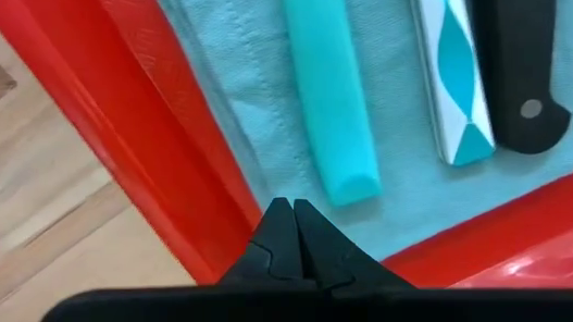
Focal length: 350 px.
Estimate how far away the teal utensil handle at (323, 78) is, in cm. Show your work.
Actual span ≈ 1.9 cm
Opposite edges: (297, 84), (357, 72)
Span in pixels = sqrt((357 - 297)^2 + (84 - 72)^2) = 61 px
Depth = focal length * actual span / span in pixels = 350 * 1.9 / 61 = 10.9 cm
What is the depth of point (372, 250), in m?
0.137
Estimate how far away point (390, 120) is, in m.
0.120
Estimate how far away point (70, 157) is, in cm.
12.9
